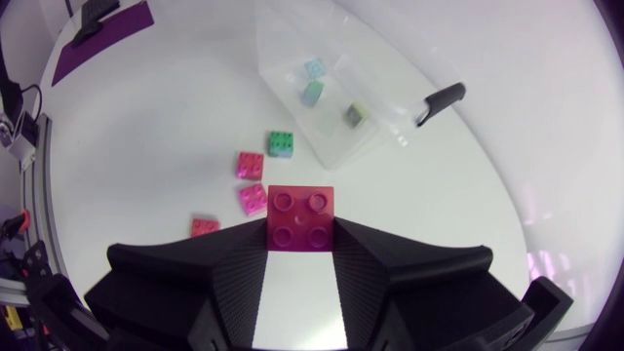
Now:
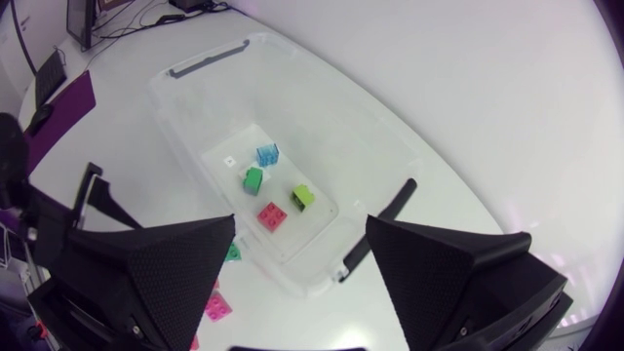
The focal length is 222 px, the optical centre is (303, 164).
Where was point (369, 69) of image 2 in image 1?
[414, 42]
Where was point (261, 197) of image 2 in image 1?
[317, 111]
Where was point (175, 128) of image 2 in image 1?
[283, 1]
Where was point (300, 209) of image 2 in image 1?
[353, 124]
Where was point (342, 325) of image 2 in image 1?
hidden
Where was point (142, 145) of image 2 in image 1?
[205, 54]
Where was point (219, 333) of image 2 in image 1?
hidden
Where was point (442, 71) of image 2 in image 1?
[477, 51]
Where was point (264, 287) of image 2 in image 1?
hidden
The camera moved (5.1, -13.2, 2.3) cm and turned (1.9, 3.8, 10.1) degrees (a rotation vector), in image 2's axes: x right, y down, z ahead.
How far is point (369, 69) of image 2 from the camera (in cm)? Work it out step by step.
Same point in image 1: (414, 42)
Lens distortion: too large to triangulate
Depth by eye ≈ 49.9 cm
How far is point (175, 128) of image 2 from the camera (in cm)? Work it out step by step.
Same point in image 1: (283, 1)
Lens distortion: too large to triangulate
Depth by eye ≈ 17.5 cm
